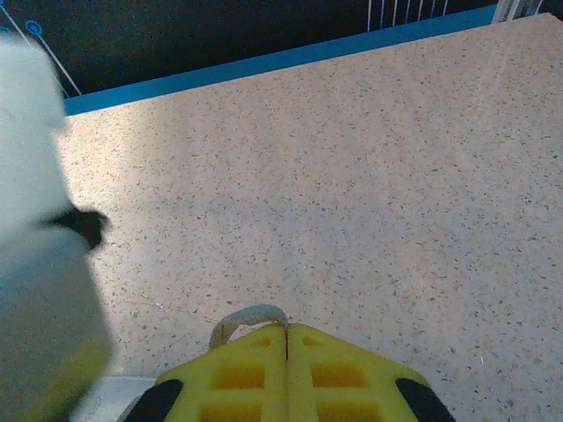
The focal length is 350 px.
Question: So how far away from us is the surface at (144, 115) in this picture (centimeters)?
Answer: 42.9 cm

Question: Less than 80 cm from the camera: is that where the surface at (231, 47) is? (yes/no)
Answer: yes

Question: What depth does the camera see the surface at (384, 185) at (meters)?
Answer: 0.313 m

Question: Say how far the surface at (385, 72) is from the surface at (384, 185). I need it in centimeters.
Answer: 18.1 cm

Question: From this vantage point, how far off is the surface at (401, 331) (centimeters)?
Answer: 23.6 cm

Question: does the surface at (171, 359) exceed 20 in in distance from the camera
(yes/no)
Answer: no

